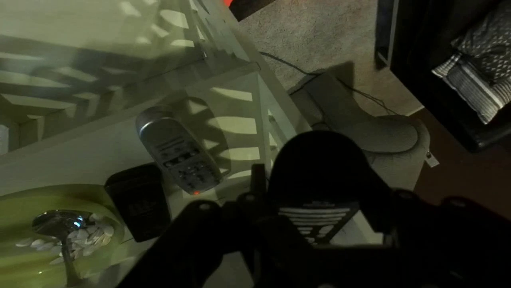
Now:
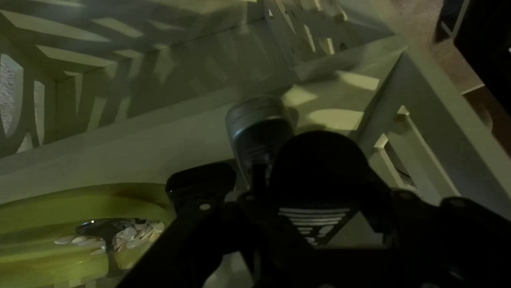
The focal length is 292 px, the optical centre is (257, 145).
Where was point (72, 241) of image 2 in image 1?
[32, 244]
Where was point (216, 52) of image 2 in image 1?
[164, 89]
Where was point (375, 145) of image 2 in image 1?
[270, 143]
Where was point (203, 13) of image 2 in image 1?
[150, 58]
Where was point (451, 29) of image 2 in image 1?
[386, 58]
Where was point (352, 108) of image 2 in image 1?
[241, 115]
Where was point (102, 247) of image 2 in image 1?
[59, 254]
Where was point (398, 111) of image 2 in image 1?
[268, 114]
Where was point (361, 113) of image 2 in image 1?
[252, 119]
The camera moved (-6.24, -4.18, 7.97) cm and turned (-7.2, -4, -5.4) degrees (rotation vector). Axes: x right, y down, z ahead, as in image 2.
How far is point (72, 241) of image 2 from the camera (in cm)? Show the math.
In image 1: (32, 244)
Lens distortion: small
Corrected for the turn = (32, 244) rotated by (7.2, 4, 5.4) degrees = (63, 182)
Shift in y = 182 - 241 = -59 px
Pixels from centre = 182 - 145 = 37 px
Depth = (focal length · move down - pixels from centre · move ahead) / shift = (292 · (-4.18) - 37 · 7.97) / (-59) = (-1220.56 - 294.89) / (-59) = -1515.45 / (-59) = 25.7 cm
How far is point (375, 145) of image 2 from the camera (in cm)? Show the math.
In image 1: (270, 143)
Lens distortion: small
Corrected for the turn = (270, 143) rotated by (7.2, 4, 5.4) degrees = (293, 108)
Shift in x = 293 - 375 = -82 px
Pixels from centre = 293 - 257 = 36 px
Depth = (focal length · move right - pixels from centre · move ahead) / shift = (292 · (-6.24) - 36 · 7.97) / (-82) = (-1822.08 - 286.92) / (-82) = -2109 / (-82) = 25.7 cm
